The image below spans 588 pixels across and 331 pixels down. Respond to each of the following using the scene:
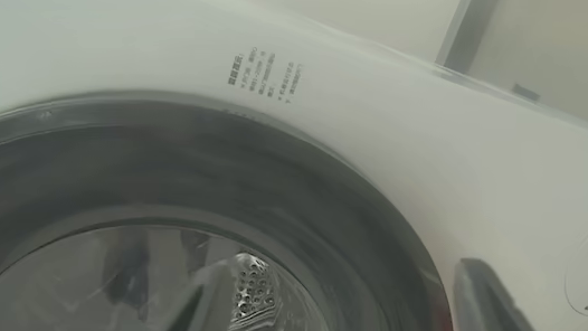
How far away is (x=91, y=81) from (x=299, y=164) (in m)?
0.137

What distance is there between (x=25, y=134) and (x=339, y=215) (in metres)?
0.197

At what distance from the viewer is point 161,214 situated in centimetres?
36.9

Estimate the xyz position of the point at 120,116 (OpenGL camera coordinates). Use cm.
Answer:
(-10.0, 2.8, -32.9)

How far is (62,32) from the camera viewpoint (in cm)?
34.4

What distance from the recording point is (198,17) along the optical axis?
0.354 m

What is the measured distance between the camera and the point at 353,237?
0.389 m

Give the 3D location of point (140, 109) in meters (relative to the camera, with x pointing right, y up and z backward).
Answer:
(-0.089, 0.032, -0.332)

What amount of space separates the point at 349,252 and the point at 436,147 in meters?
0.105

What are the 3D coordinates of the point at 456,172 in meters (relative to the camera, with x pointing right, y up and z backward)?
(0.128, -0.005, -0.427)

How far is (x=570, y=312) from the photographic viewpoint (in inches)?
20.20

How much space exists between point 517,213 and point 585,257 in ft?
0.341

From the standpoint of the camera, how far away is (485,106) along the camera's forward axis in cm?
41.4

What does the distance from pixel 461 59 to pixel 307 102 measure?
0.610m

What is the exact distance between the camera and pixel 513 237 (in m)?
0.463

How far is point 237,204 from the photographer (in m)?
0.371

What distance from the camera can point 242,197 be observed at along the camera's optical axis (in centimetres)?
36.8
